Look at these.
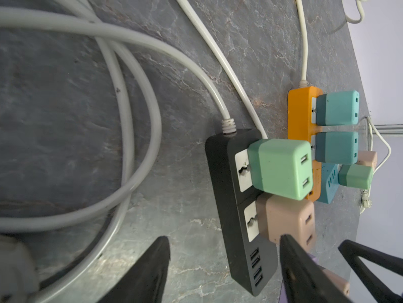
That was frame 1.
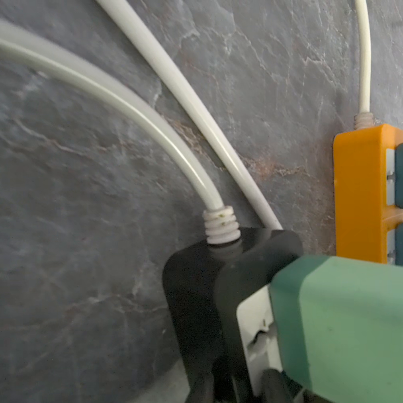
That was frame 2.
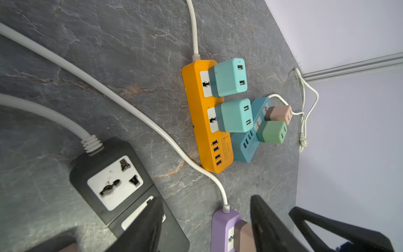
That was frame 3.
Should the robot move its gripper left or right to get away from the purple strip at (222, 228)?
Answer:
left
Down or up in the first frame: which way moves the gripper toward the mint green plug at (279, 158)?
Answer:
up
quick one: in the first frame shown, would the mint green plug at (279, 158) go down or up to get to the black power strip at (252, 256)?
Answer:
down
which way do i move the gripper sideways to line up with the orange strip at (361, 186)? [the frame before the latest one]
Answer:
right
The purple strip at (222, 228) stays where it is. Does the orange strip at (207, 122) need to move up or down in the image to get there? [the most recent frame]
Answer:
down
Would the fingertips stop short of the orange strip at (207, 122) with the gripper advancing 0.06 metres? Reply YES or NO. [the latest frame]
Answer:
YES
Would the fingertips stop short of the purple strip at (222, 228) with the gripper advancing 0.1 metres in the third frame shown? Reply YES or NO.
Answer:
NO
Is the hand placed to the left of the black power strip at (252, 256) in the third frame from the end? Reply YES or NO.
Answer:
YES
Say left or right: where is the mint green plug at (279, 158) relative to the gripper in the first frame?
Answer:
right
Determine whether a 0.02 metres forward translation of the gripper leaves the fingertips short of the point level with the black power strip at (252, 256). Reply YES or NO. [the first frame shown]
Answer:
YES
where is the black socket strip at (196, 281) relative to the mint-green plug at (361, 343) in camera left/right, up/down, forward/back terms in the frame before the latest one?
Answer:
0.046 metres to the left, 0.013 metres up, 0.014 metres forward
